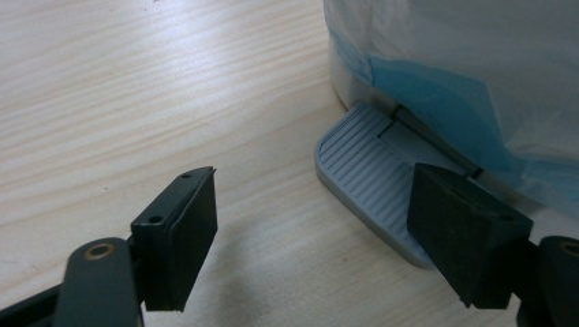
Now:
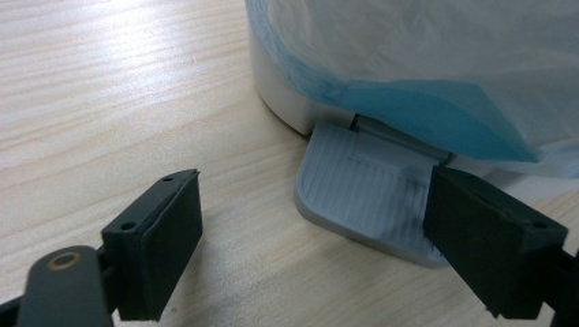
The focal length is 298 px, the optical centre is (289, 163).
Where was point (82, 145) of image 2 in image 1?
[240, 128]
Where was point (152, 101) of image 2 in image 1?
[287, 90]
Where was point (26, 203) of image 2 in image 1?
hidden
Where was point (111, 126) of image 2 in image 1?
[259, 112]
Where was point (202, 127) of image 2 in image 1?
[335, 111]
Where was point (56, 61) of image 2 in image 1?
[204, 61]
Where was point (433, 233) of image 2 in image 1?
on the gripper
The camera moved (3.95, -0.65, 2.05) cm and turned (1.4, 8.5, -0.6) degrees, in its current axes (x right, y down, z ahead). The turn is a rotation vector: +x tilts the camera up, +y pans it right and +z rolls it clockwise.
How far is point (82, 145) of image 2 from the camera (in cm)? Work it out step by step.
In image 1: (240, 128)
Lens distortion: small
Without the rotation = (240, 128) rotated by (-1.4, -8.5, 0.6) degrees = (194, 133)
Shift in x = 194 − 82 = 112 px
Pixels from centre = 194 − 289 = -95 px
Depth = (focal length × move right − pixels from centre × move ahead) ÷ shift = (298 × 3.95 − (-95) × 2.05) ÷ 112 = (1177.1 − (-194.75)) ÷ 112 = 1371.85 ÷ 112 = 12.2 cm
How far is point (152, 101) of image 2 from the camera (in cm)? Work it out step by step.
In image 1: (287, 90)
Lens distortion: small
Without the rotation = (287, 90) rotated by (-1.4, -8.5, 0.6) degrees = (243, 97)
Shift in x = 243 − 152 = 91 px
Pixels from centre = 243 − 289 = -46 px
Depth = (focal length × move right − pixels from centre × move ahead) ÷ shift = (298 × 3.95 − (-46) × 2.05) ÷ 91 = (1177.1 − (-94.3)) ÷ 91 = 1271.4 ÷ 91 = 14.0 cm
